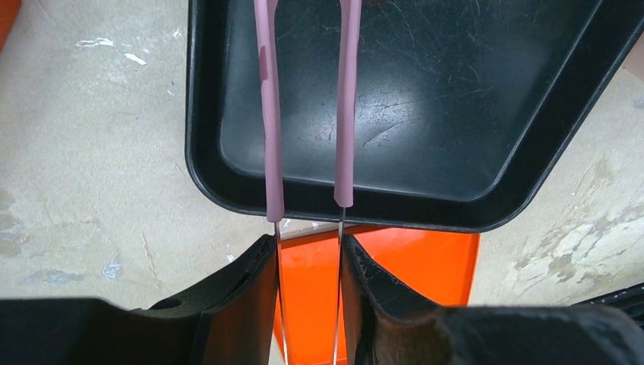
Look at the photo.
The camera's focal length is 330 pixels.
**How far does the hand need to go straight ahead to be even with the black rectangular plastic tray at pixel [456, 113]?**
4.0 in

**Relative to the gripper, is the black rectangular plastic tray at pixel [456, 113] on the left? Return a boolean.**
false

